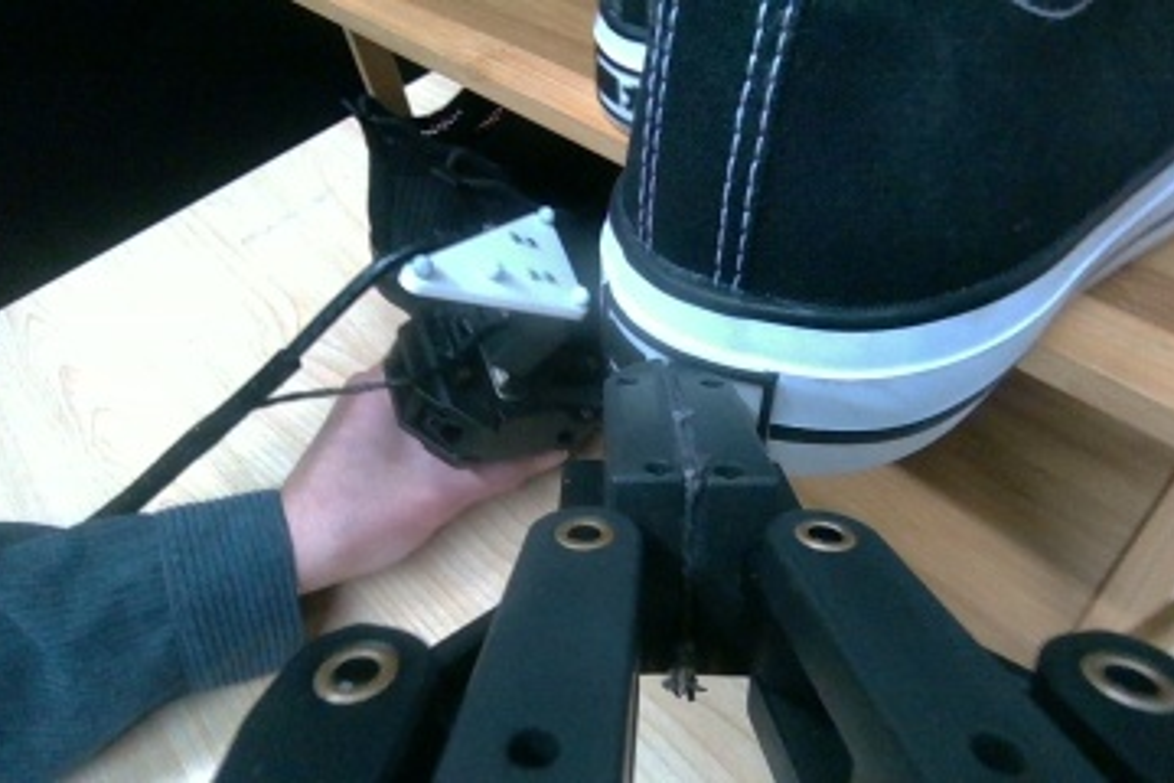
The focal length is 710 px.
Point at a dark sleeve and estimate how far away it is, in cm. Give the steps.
Position in the image: (73, 624)
Opposite edges: (86, 523), (106, 740)
Size in the image = √((106 - 86)² + (740 - 523)²) = 218 px
True size ≈ 8.3 cm
Depth = focal length · true size / size in the image = 710 · 8.3 / 218 = 27.0 cm
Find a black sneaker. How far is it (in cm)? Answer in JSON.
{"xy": [908, 190], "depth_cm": 11.7}
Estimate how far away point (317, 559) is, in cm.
29.2
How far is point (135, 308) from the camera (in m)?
0.489
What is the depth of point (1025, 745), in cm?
4.8
